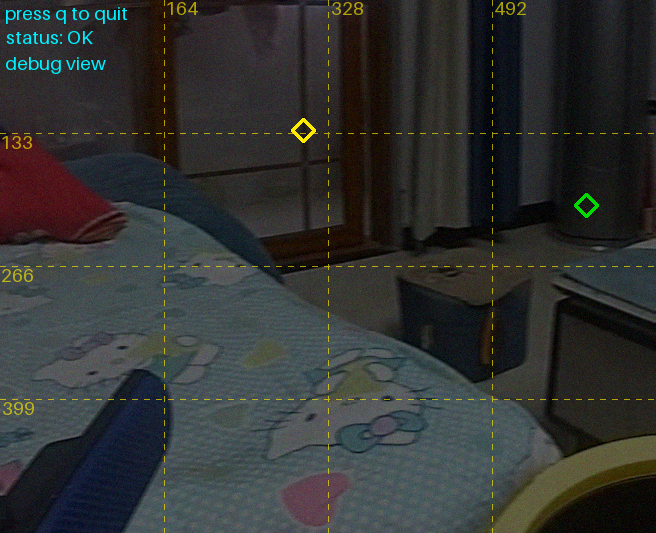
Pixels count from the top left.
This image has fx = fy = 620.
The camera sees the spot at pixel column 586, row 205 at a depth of 2.3 m.
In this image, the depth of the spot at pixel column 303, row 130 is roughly 2.3 m.
